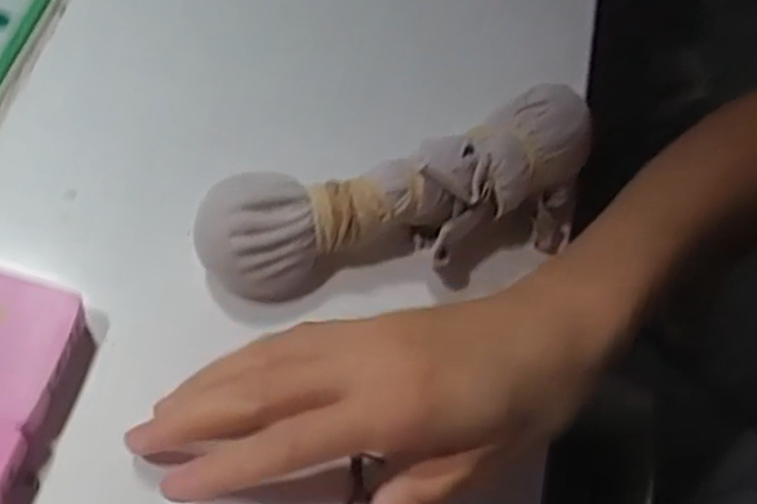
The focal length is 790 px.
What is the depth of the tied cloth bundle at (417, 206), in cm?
31.9
